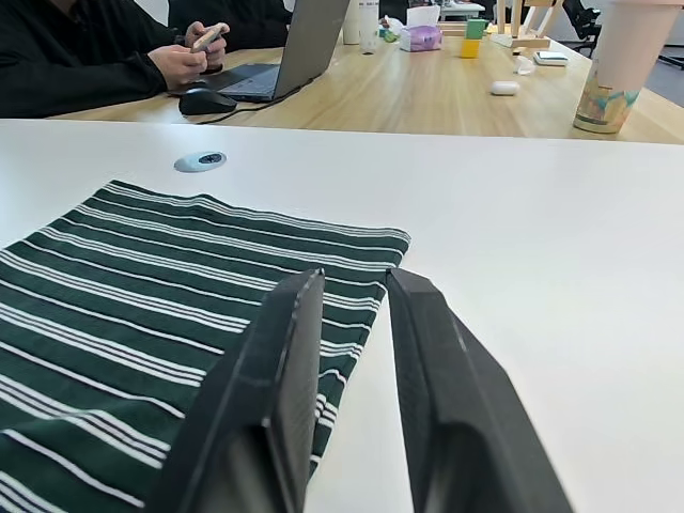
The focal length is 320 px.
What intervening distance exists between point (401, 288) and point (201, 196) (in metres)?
0.298

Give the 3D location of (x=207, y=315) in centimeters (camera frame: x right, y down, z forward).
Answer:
(-8.8, 2.9, 20.8)

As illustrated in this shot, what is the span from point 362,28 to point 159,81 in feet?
2.097

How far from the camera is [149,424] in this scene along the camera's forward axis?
0.507 ft

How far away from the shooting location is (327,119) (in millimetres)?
530

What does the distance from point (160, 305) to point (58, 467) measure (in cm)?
9.8

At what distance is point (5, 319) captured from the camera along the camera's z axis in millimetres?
209

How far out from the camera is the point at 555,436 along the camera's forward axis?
0.149 m

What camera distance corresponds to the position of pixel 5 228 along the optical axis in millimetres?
290

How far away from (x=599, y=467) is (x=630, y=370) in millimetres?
63

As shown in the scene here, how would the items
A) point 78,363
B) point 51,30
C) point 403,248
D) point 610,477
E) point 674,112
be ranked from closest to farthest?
point 610,477
point 78,363
point 403,248
point 674,112
point 51,30

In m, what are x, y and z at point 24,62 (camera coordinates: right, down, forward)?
(-0.594, -0.384, 0.579)

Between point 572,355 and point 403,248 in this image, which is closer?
point 572,355

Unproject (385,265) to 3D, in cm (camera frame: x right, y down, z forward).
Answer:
(2.9, -0.4, 23.8)

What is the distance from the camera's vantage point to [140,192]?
0.333 meters

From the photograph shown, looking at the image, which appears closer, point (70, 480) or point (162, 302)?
point (70, 480)

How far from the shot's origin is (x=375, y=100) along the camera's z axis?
601 mm

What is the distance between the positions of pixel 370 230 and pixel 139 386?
190 mm

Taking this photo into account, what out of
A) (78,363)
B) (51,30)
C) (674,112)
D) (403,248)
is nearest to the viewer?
(78,363)

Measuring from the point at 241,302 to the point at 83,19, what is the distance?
95.6cm

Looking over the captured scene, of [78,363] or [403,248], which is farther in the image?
[403,248]

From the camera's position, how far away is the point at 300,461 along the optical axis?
67 millimetres

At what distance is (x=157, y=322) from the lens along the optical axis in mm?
205
